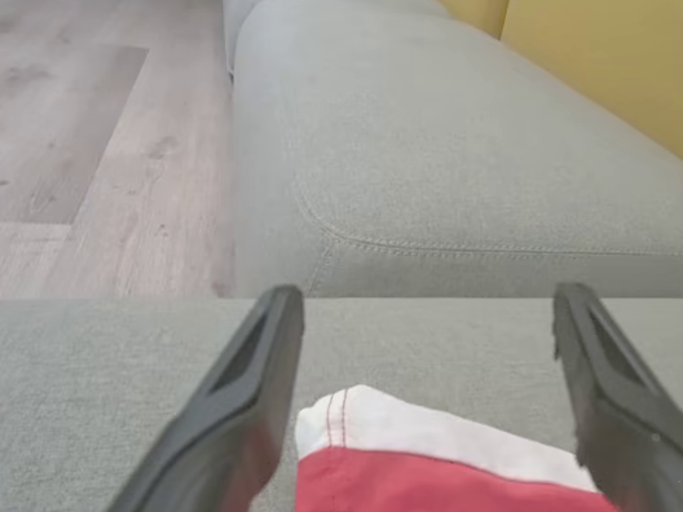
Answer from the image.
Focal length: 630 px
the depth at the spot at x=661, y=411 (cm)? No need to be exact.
Depth: 7 centimeters.

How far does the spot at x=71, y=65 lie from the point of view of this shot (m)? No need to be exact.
1.89 meters, roughly.

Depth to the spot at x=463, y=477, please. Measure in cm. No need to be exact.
Roughly 20 centimeters.

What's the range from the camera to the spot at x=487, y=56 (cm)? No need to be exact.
Approximately 109 centimeters.

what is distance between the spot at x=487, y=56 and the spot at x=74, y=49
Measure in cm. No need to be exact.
It's about 142 centimeters.

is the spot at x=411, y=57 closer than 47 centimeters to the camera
nope

